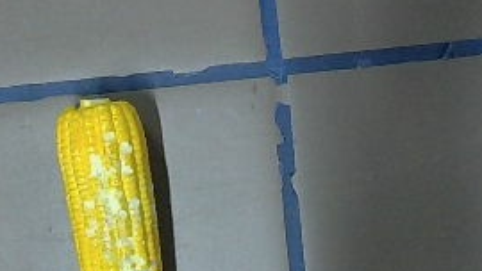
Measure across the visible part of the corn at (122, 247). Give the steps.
True size ≈ 4.7 cm
Edges: (76, 255), (157, 242)
Apparent size = sqrt((157 - 76)^2 + (255 - 242)^2) = 82 px
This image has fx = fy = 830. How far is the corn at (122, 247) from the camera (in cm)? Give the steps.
Distance from the camera = focal length * true size / apparent size = 830 * 4.7 / 82 = 47.6 cm
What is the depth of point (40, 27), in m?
0.498
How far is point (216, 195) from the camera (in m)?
0.511
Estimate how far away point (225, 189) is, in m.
0.511
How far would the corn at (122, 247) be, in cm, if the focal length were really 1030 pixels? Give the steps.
Distance from the camera = focal length * true size / apparent size = 1030 * 4.7 / 82 = 59.0 cm
